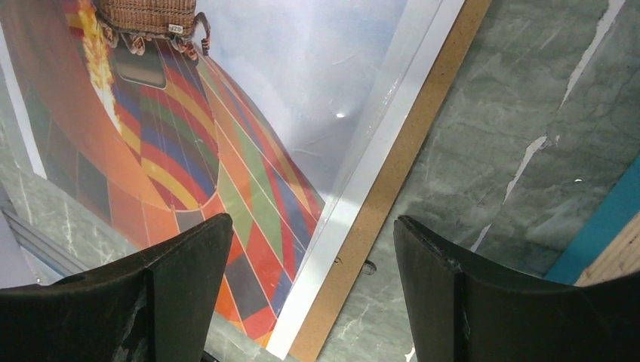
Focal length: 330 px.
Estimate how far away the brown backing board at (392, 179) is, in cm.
14.5
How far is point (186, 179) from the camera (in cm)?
21.0
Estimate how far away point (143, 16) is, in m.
0.166
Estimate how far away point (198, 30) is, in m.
0.154
